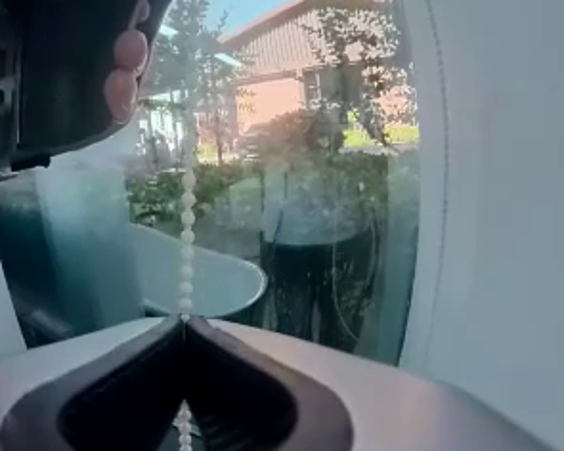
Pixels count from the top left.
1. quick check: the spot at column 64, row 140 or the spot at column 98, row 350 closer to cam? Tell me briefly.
Going with the spot at column 98, row 350.
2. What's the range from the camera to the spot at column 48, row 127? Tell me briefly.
3.7 inches or so.
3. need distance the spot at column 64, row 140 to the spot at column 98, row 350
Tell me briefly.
About 3.8 inches.
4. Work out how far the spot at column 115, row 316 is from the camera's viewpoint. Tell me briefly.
Roughly 35.4 inches.
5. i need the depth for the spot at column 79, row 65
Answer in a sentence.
The depth is 3.5 inches.
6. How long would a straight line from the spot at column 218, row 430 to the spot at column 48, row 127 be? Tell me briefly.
Just about 5.3 inches.
